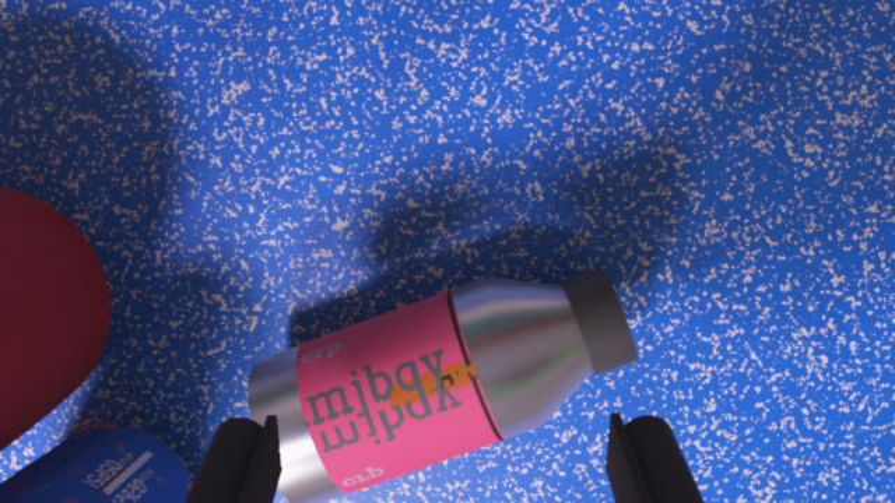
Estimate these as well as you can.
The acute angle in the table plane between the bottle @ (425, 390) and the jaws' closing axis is 20 deg.
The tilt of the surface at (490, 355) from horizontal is 16 deg.
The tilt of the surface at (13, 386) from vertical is 2 deg.
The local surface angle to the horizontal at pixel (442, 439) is 31 deg.
